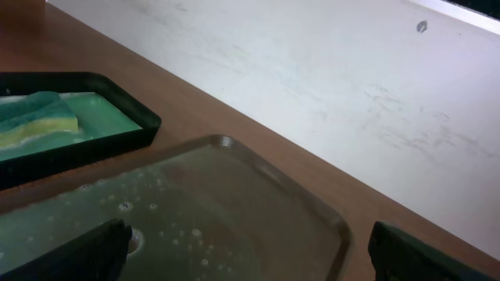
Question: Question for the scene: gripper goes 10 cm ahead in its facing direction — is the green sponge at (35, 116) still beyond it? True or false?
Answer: true

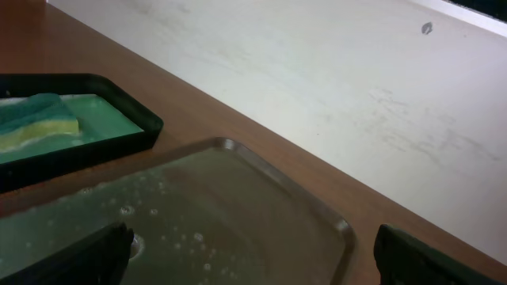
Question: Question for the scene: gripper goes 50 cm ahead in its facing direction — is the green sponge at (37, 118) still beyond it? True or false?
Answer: false

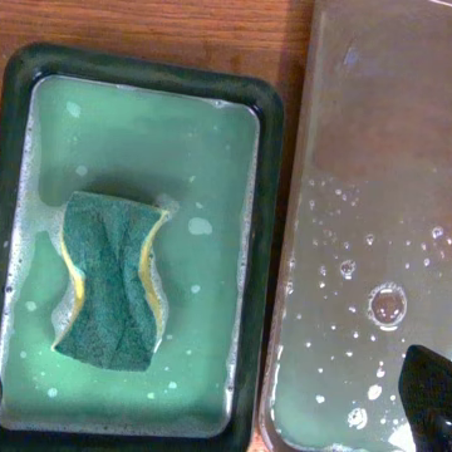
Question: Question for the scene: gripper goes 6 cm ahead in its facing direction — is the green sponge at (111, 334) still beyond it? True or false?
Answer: true

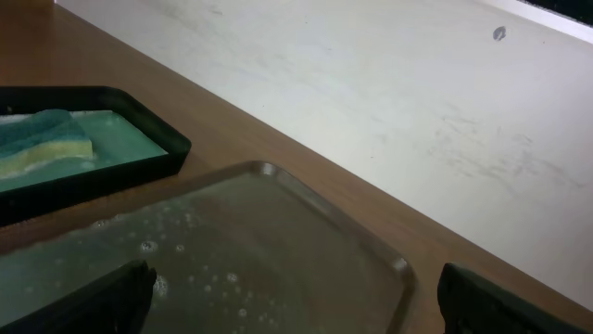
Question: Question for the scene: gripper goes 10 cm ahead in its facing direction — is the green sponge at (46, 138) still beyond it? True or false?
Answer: true

